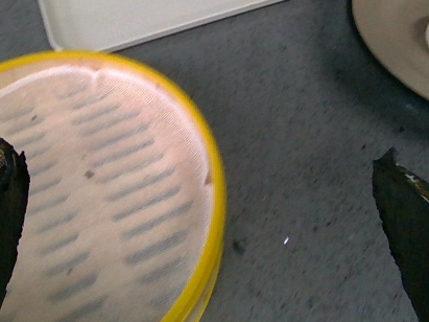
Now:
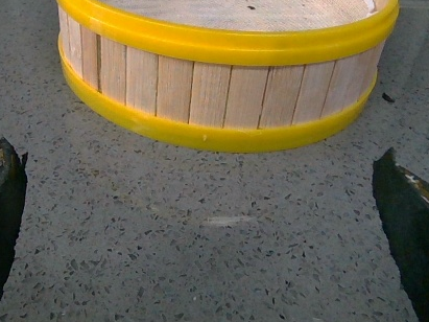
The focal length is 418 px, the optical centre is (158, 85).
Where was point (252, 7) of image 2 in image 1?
[89, 174]
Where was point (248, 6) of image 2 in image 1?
[86, 173]
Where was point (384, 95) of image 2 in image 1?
[235, 243]
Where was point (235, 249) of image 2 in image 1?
out of view
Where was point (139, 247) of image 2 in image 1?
out of view
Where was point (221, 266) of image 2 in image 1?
out of view
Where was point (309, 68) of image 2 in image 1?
out of view
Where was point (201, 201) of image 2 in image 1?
out of view
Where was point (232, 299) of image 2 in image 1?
out of view
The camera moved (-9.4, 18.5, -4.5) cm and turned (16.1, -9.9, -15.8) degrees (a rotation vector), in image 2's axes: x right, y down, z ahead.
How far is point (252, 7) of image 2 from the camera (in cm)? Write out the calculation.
In image 1: (89, 174)
Lens distortion: small
With the camera's turn undone = (89, 174) rotated by (-16.1, 9.9, 15.8) degrees = (118, 289)
Parallax in y = 289 - 7 = 282 px
Pixels from centre = 289 - 85 = 204 px
Depth = (focal length · move down - pixels from centre · move ahead) / parallax = (418 · 18.5 - 204 · (-4.5)) / 282 = (7733 - (-918)) / 282 = 8651 / 282 = 30.7 cm
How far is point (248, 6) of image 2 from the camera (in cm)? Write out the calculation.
In image 1: (86, 173)
Lens distortion: small
With the camera's turn undone = (86, 173) rotated by (-16.1, 9.9, 15.8) degrees = (115, 287)
Parallax in y = 287 - 6 = 281 px
Pixels from centre = 287 - 85 = 202 px
Depth = (focal length · move down - pixels from centre · move ahead) / parallax = (418 · 18.5 - 202 · (-4.5)) / 281 = (7733 - (-909)) / 281 = 8642 / 281 = 30.8 cm
